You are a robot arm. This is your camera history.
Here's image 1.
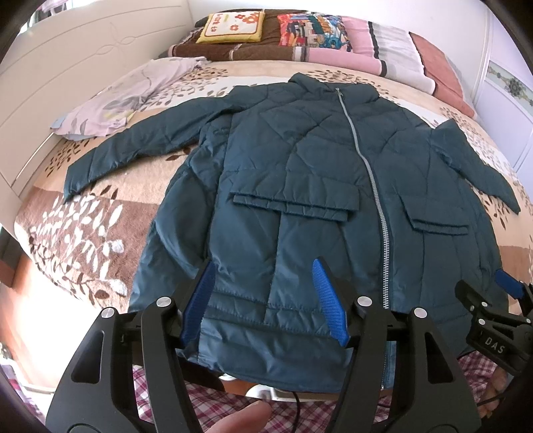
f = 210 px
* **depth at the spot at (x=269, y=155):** 25.4 cm.
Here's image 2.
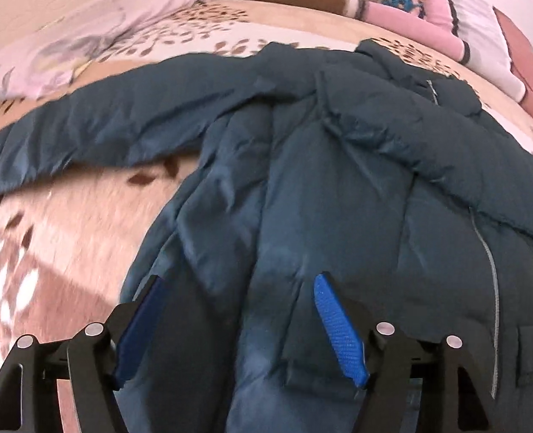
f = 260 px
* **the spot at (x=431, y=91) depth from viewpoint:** 30.5 cm.
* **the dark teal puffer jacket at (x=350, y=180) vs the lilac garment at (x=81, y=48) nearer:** The dark teal puffer jacket.
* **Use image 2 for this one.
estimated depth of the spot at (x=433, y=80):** 32.9 cm.
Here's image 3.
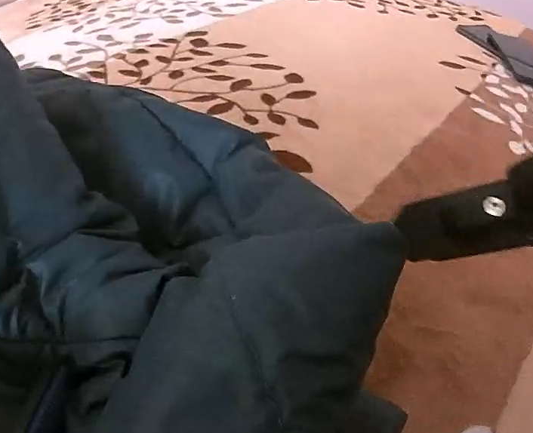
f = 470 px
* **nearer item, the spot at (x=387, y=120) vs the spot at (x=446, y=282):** The spot at (x=446, y=282).
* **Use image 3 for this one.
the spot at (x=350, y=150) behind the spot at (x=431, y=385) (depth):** 13.0 cm.
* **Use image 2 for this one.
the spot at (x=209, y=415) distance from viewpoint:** 9.6 cm.
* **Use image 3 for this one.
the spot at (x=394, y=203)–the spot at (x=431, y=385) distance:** 12.1 cm.
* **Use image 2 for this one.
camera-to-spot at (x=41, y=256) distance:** 14.7 cm.
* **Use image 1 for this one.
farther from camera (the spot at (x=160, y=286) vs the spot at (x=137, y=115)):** The spot at (x=137, y=115).
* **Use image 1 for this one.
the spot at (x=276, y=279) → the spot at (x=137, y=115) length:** 57.8 cm.
